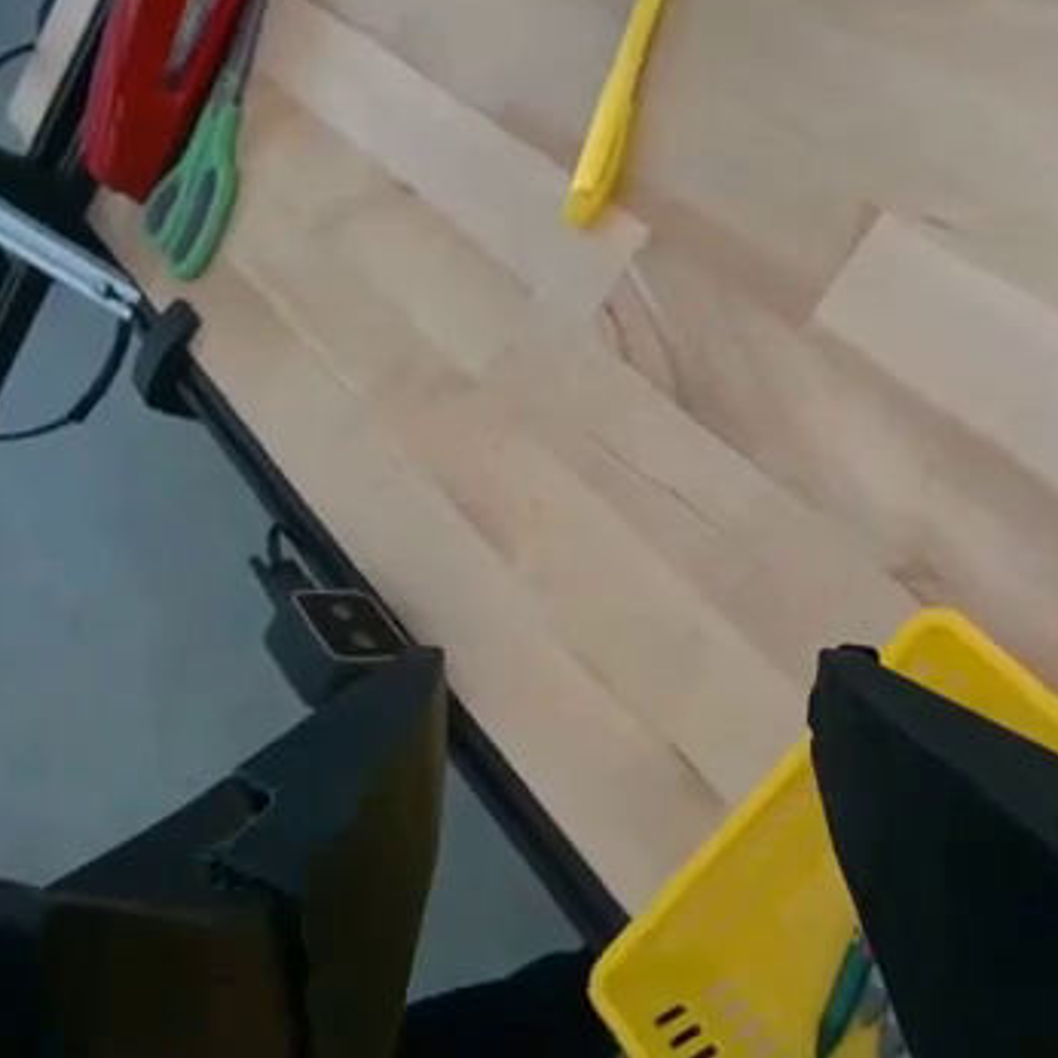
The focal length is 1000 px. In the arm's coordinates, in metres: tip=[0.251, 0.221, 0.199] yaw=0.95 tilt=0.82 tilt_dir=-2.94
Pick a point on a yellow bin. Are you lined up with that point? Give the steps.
Yellow bin: at (713, 973)
Going straight down, the gripper lands at: (1055, 682)
Offset right in the image ~ -0.092 m
Offset up in the image ~ -0.086 m
Image right, in the arm's axes = (cos(yaw), sin(yaw)) = (cos(0.95), sin(0.95)) = (0.582, 0.813)
Image up, in the arm's axes = (-sin(yaw), cos(yaw)) = (-0.813, 0.582)
Move = offset right * image right + offset up * image up = -0.092 * (0.582, 0.813) + (-0.086) * (-0.813, 0.582) = (0.016, -0.125) m
Target = tip + move = (0.251, 0.221) + (0.016, -0.125) = (0.267, 0.096) m
Length of the move = sqrt(0.016**2 + (-0.125)**2) = 0.126 m
Lined up (within 0.02 m)? 0.126 >= 0.02, so no
